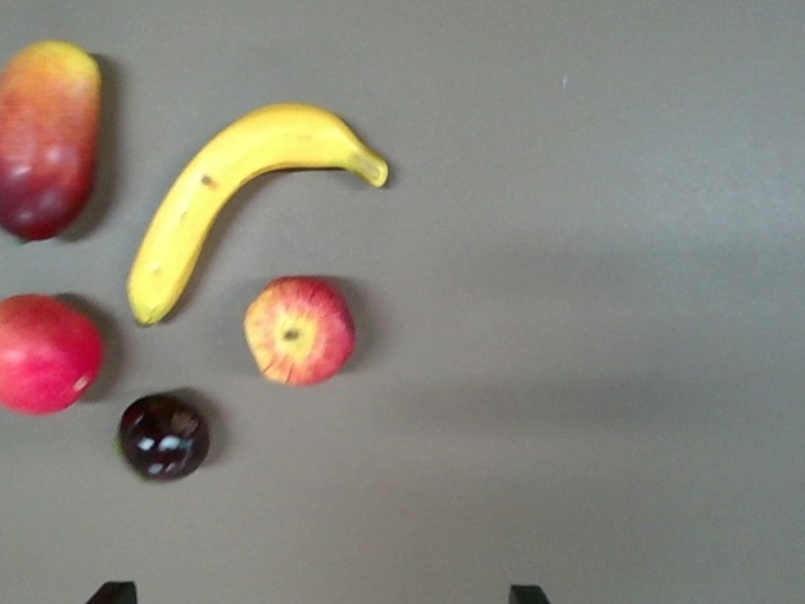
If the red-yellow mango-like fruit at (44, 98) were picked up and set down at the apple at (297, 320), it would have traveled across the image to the right.
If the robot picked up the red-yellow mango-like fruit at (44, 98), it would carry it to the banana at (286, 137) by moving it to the right in the frame.
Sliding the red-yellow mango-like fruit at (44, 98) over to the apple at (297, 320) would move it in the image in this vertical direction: down.
